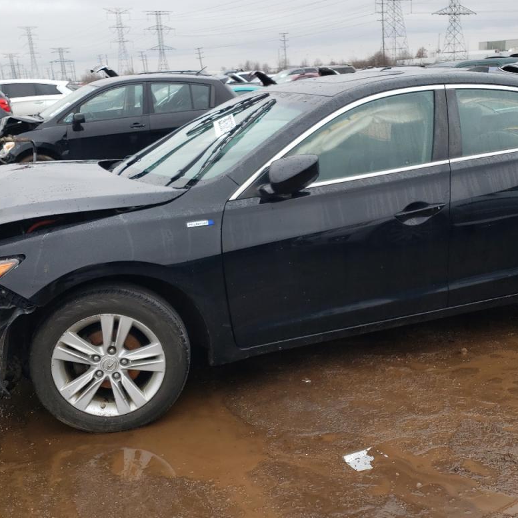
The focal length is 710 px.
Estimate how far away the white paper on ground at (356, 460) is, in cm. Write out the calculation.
Endpoints: (347, 465), (374, 457)
True size ~ 12.8 cm
Size in the image = sqrt((374 - 347)**2 + (465 - 457)**2) = 28 px
Depth = focal length * true size / size in the image = 710 * 12.8 / 28 = 324.6 cm
